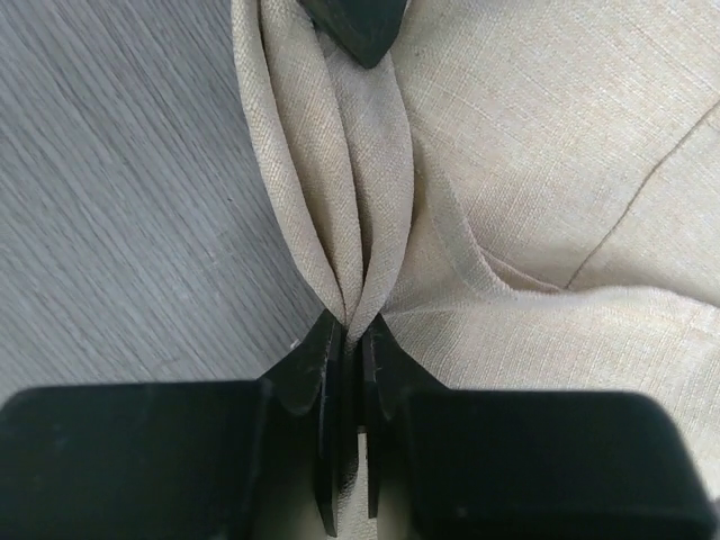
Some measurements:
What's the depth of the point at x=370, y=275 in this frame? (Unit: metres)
Approximately 0.121 m.

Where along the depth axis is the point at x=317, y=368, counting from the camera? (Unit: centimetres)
Somewhere near 9.3 cm.

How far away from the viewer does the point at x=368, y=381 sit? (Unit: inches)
The camera is 3.4 in from the point at x=368, y=381.

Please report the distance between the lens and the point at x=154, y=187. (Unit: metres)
0.137 m or so.

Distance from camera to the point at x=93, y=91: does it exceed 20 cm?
no

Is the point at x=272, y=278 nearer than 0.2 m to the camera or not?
yes

